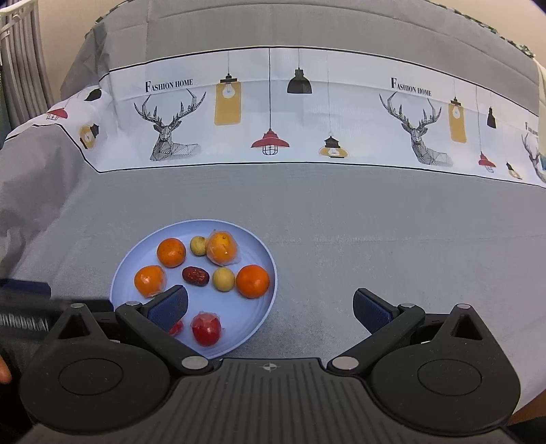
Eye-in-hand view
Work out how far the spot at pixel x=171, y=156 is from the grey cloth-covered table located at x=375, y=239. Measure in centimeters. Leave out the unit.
44.5

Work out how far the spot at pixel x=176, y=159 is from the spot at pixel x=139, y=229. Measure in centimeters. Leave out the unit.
21.2

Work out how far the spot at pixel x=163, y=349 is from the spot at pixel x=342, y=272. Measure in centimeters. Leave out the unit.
27.0

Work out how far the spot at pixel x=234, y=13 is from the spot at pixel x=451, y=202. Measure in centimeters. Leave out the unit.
64.5

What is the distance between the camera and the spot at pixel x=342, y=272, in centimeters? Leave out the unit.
30.3

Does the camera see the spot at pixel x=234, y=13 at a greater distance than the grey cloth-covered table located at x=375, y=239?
yes

